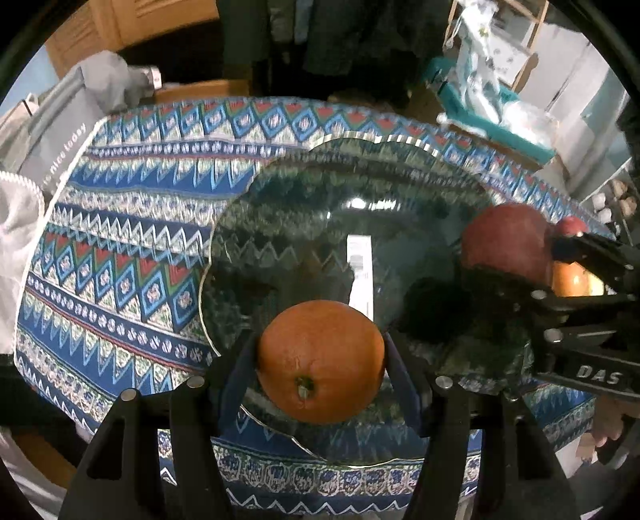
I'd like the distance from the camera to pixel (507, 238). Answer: approximately 10.0 cm
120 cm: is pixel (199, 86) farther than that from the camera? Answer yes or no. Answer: no
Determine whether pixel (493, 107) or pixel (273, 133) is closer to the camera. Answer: pixel (273, 133)
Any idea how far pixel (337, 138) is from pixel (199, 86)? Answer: approximately 62.7 cm
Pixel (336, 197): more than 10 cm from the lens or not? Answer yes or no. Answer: yes
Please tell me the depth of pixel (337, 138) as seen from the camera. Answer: approximately 18.2 cm
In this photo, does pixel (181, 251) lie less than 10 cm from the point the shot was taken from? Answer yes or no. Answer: no
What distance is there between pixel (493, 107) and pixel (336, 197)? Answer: approximately 52.9 cm
